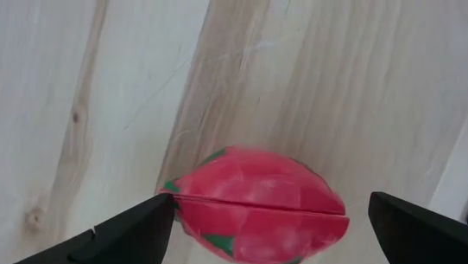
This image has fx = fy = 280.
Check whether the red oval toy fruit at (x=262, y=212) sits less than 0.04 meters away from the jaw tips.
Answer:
yes
